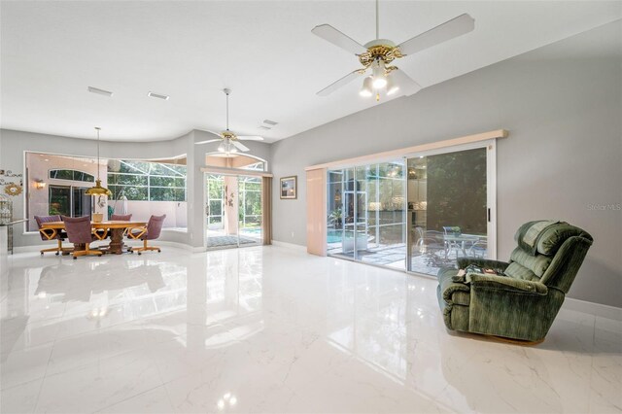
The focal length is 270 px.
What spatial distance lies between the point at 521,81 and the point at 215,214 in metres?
8.47

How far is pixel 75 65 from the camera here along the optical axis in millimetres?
3631

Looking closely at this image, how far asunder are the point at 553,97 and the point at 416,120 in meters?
1.77

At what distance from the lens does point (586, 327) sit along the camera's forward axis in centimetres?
277

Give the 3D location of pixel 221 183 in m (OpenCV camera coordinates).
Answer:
(-2.98, -0.79, 8.95)

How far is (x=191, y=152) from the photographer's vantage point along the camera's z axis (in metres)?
6.98

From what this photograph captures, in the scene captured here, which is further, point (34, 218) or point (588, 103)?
point (34, 218)

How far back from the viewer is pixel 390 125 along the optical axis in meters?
5.02

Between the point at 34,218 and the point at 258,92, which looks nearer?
the point at 258,92

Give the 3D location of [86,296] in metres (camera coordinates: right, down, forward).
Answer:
(-2.99, 1.20, 3.60)

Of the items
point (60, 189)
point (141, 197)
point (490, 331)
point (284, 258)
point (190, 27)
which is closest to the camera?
point (490, 331)

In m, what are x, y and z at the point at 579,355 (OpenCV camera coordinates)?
(2.24, 1.23, 2.25)

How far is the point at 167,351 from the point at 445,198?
13.6ft

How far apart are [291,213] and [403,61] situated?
4803 mm

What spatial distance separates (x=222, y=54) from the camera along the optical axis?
340 cm

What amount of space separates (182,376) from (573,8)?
482 cm

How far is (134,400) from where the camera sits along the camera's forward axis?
1713 mm

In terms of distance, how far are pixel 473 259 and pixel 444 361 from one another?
158 centimetres

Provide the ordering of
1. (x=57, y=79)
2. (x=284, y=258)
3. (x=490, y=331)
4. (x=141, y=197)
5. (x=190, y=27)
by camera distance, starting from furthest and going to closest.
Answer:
(x=141, y=197) > (x=284, y=258) > (x=57, y=79) > (x=190, y=27) > (x=490, y=331)

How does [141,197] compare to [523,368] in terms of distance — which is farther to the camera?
[141,197]

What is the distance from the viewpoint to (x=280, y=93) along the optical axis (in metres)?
4.59

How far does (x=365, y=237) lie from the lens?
20.1ft

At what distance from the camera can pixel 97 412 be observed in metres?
1.62
